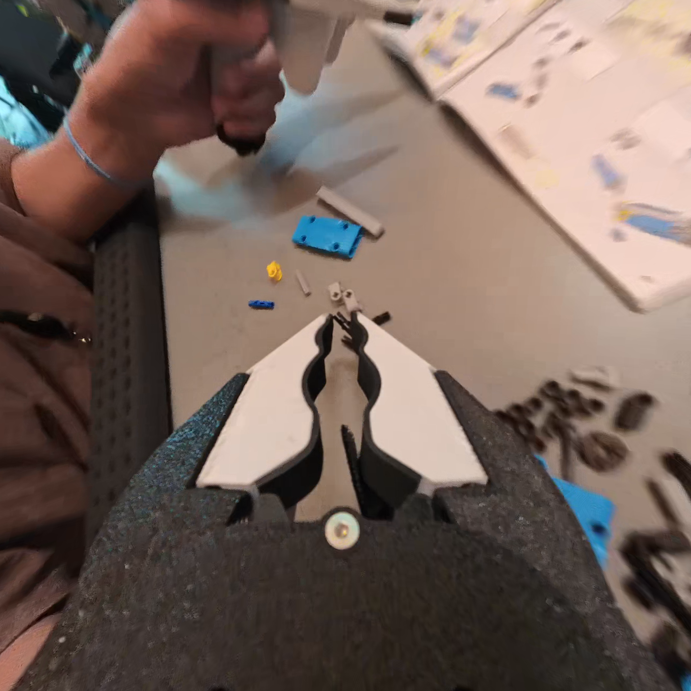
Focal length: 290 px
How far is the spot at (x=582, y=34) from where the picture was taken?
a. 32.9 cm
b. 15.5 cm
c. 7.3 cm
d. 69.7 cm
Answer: b
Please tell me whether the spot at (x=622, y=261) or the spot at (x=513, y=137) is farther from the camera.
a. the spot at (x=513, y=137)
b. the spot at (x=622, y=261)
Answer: a
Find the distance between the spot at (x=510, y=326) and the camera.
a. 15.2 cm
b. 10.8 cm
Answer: a
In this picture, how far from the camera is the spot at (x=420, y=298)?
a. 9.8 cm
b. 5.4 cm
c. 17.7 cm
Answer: c
